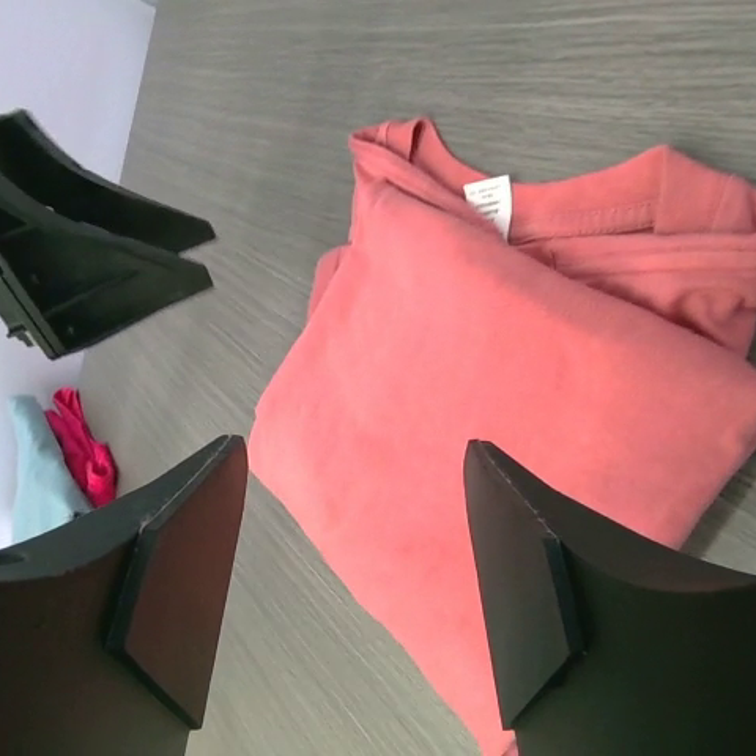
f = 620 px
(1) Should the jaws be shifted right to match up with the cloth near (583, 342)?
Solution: Yes
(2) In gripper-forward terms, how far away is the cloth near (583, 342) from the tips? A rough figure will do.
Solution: 68mm or so.
